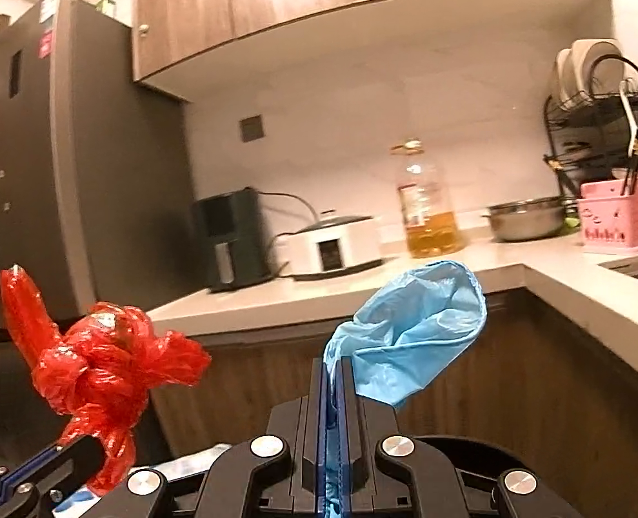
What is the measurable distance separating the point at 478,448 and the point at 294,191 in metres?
1.151

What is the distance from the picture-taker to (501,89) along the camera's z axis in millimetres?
1165

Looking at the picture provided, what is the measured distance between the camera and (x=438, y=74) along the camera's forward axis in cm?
120.9

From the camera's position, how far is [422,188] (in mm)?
1066

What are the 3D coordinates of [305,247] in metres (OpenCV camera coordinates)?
(-0.036, -0.031, 1.056)

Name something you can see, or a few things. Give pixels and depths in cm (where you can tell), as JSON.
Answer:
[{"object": "blue gloves", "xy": [409, 337], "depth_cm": 13.7}, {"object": "bin", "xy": [490, 460]}]

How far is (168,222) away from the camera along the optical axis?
4.105ft

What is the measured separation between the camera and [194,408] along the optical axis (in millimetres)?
925

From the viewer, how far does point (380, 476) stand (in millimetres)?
75

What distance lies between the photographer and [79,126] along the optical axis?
34.05 inches

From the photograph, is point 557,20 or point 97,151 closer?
point 97,151

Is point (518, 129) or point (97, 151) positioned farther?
point (518, 129)

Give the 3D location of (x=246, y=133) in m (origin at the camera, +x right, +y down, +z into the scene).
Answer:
(-0.267, -0.462, 1.385)

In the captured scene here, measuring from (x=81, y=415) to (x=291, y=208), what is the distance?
1236 mm

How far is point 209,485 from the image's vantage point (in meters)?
0.067

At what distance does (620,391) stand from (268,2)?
120.4 centimetres

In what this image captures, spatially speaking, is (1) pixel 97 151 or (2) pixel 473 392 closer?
(2) pixel 473 392

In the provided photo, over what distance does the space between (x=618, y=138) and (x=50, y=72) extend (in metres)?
1.494
